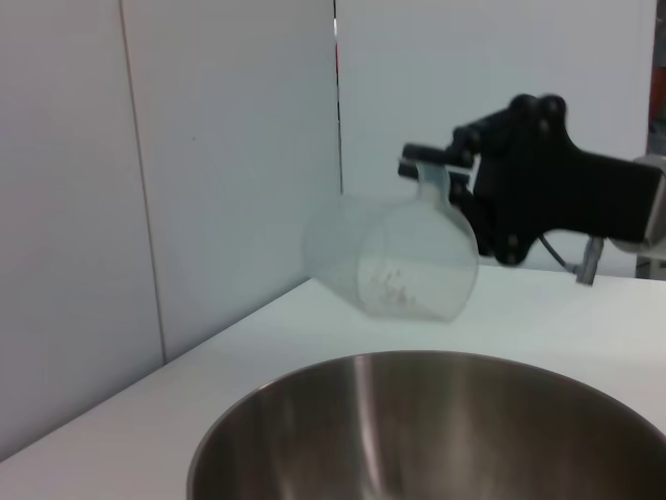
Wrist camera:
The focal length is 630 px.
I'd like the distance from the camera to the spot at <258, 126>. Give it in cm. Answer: 72.6 centimeters
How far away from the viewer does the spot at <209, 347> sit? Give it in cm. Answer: 64.5 centimeters
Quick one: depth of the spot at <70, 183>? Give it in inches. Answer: 19.9 inches
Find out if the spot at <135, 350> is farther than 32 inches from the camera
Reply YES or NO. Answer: NO
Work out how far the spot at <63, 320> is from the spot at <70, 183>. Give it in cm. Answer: 10.9 centimeters
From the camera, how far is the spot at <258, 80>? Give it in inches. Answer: 28.4 inches
